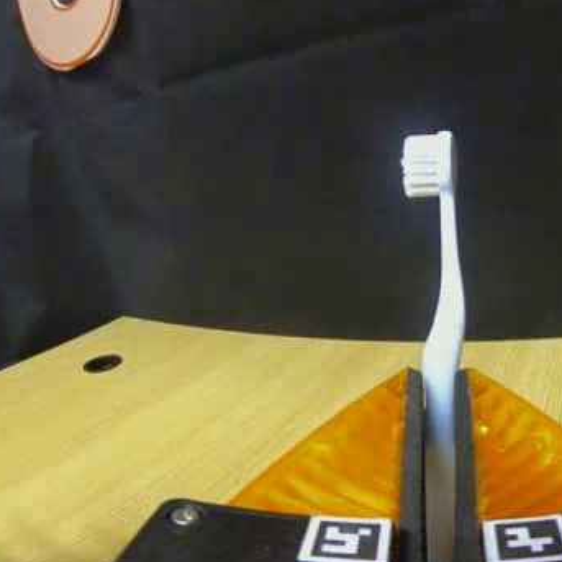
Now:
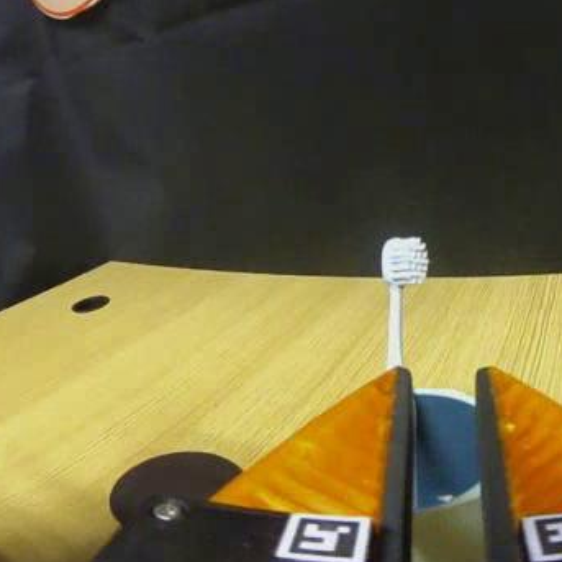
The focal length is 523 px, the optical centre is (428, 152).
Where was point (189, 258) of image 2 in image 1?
[205, 317]
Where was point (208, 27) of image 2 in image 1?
[216, 80]
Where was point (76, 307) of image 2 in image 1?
[87, 366]
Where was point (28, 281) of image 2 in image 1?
[38, 336]
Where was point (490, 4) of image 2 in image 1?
[523, 55]
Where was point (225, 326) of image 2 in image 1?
[245, 395]
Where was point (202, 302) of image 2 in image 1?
[220, 366]
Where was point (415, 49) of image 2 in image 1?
[442, 106]
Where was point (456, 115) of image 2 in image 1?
[488, 176]
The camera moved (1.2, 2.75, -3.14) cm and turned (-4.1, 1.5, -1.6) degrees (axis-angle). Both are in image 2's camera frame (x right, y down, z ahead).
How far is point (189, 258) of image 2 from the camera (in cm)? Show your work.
In image 1: (205, 317)
Lens distortion: too large to triangulate
Estimated depth ≈ 62.9 cm
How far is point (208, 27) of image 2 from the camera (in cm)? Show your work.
In image 1: (216, 80)
Lens distortion: too large to triangulate
Estimated depth ≈ 46.5 cm
